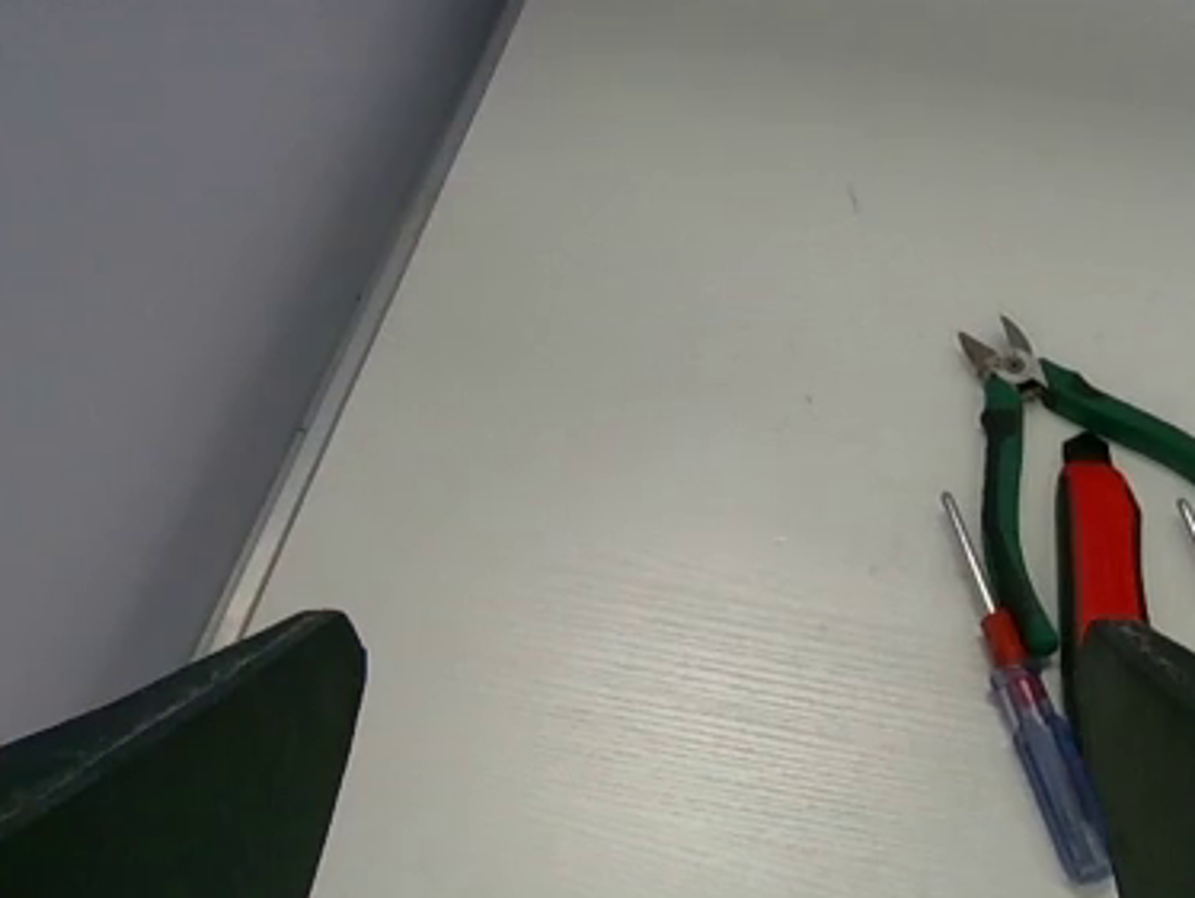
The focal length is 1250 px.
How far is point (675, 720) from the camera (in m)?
0.462
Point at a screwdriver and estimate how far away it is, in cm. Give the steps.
Pixel: (1043, 736)
Endpoints: (945, 493), (1099, 879)
Size in pixels = √((1099 - 945)² + (879 - 493)²) = 416 px
Real size ≈ 15.6 cm
Depth = focal length × real size / size in pixels = 1250 × 15.6 / 416 = 46.9 cm
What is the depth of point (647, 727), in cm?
46.1
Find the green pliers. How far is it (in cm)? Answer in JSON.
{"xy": [1014, 375], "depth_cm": 52.6}
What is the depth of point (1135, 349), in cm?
54.3
